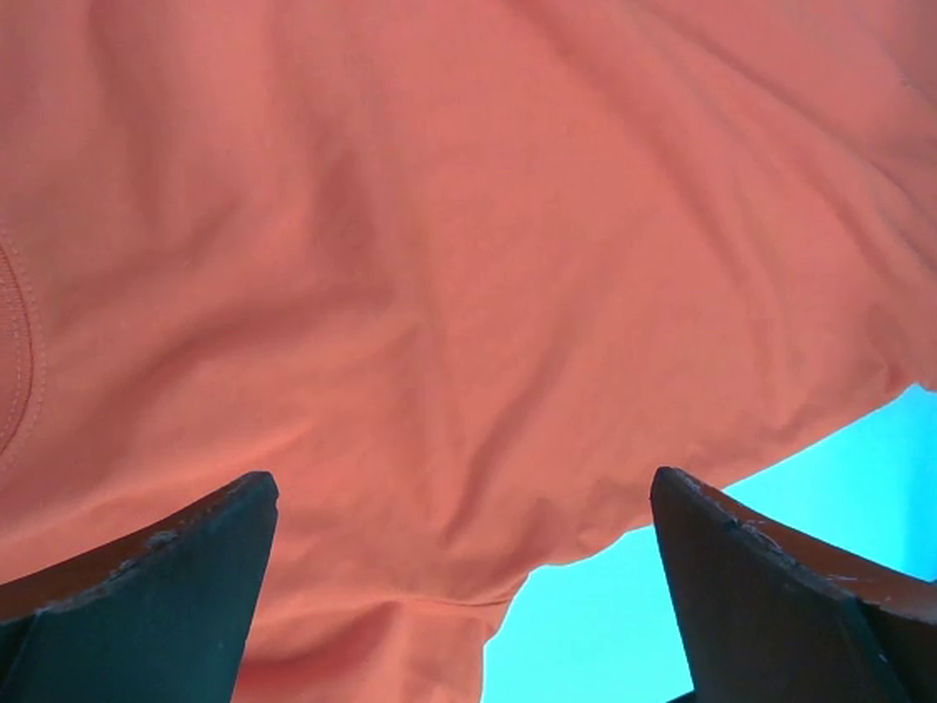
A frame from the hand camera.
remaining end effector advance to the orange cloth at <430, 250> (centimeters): 13.0
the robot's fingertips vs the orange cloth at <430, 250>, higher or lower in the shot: lower
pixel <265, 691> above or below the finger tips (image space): below
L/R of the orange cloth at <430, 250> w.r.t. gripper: left
